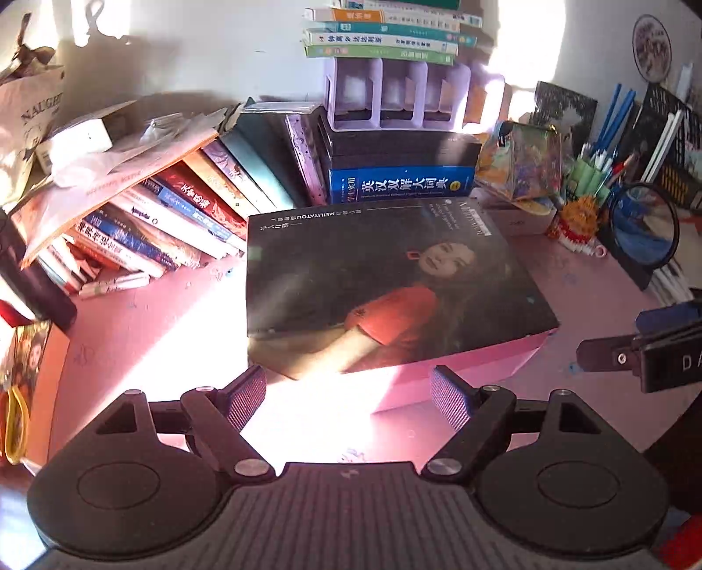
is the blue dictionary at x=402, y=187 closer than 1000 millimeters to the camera yes
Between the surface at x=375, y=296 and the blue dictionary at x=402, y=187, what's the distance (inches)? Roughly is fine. about 9 inches
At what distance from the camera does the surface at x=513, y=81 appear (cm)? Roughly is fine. about 47 centimeters
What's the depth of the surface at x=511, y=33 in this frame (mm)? about 387 millimeters
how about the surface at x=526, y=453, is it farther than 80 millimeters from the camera no
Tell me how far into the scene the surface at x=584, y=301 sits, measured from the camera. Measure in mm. about 439 millimeters
